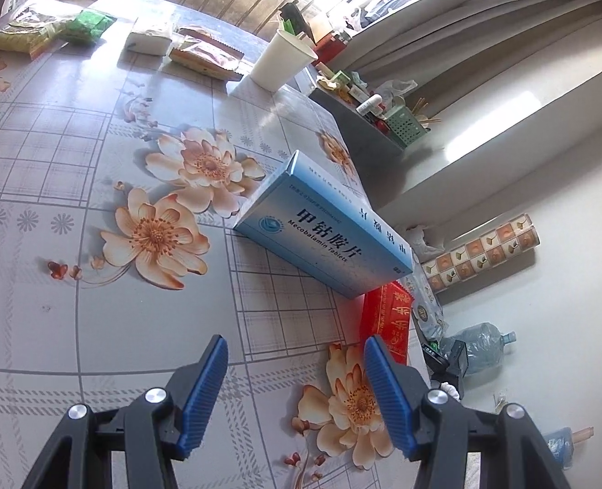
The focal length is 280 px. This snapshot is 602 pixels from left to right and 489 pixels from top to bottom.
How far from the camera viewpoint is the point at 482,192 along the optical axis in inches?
54.26

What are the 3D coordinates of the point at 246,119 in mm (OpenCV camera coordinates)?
(-61, -145, 296)

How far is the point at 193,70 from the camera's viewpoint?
28.0 centimetres

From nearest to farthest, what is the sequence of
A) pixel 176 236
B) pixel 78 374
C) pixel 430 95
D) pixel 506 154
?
pixel 78 374 < pixel 176 236 < pixel 506 154 < pixel 430 95

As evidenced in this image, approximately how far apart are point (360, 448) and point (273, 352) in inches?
4.52

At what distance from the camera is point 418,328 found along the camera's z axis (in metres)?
1.366

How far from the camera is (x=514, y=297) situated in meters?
1.265

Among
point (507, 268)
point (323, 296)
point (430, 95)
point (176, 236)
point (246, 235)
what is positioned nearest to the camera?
point (176, 236)

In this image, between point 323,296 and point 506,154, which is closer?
point 323,296

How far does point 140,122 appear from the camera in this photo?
0.632 feet

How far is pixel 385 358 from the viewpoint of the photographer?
9.3cm

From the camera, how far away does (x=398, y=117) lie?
1.055 meters

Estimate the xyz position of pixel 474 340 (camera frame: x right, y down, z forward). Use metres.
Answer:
(0.921, 0.476, 1.210)

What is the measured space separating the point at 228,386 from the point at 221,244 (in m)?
0.097

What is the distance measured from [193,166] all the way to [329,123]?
329 mm

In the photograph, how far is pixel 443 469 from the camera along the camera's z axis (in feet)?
0.139

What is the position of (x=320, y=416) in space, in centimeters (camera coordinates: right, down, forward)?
(1.5, 12.3, 17.6)

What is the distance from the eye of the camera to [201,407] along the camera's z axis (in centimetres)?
7.3

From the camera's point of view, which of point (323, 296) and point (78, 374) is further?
point (323, 296)

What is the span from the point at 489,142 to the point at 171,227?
132.2 cm

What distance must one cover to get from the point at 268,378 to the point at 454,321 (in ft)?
5.613

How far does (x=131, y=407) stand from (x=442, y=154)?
138.0 cm

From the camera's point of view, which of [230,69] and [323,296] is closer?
[323,296]
